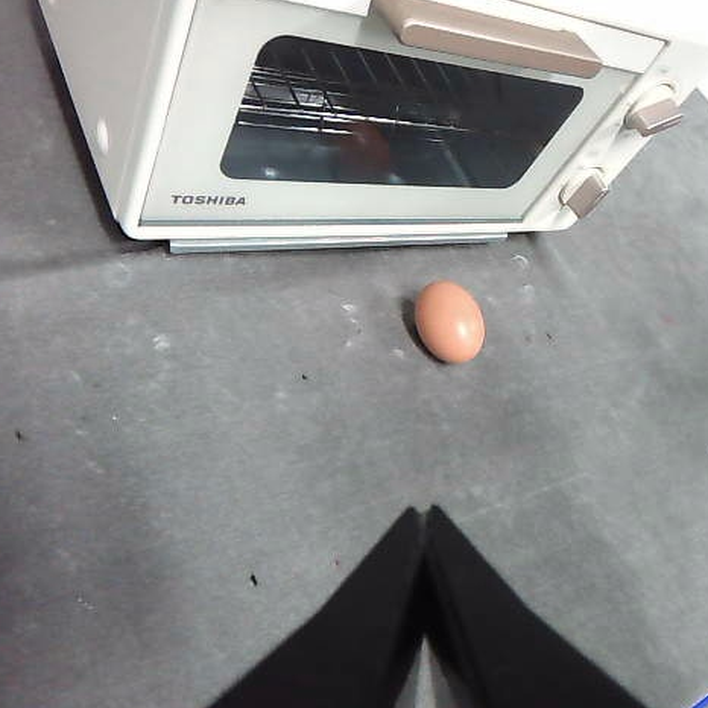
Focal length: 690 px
[INFO] the egg at <448, 316> lateral side relative to the gripper: Right
[INFO] the toaster oven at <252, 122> forward offset from fingertips along the approach axis: 25.8 cm
[INFO] the toaster oven sideways distance from gripper: Left 8.6 cm
[INFO] the handle at <424, 23> alignment move from the tool axis: Left 0.1 cm, then up 10.2 cm
[INFO] wrist cam up-down from the gripper axis to the toaster oven: Up 6.1 cm
